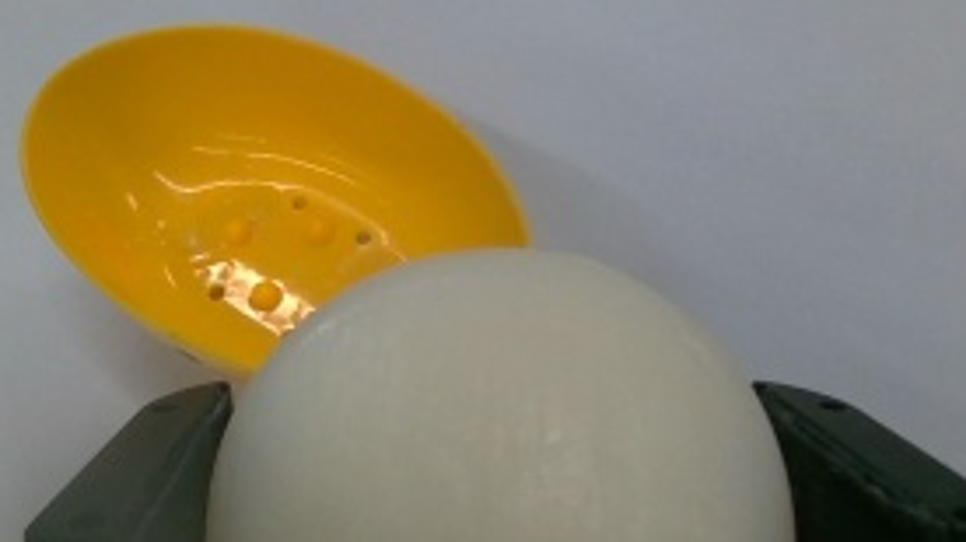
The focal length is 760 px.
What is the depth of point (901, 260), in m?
0.196
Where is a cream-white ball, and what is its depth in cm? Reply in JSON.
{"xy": [502, 522], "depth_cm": 7.1}
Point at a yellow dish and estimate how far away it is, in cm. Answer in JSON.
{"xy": [246, 173], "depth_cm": 19.4}
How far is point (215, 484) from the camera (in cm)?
8.5
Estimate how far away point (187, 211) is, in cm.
19.2
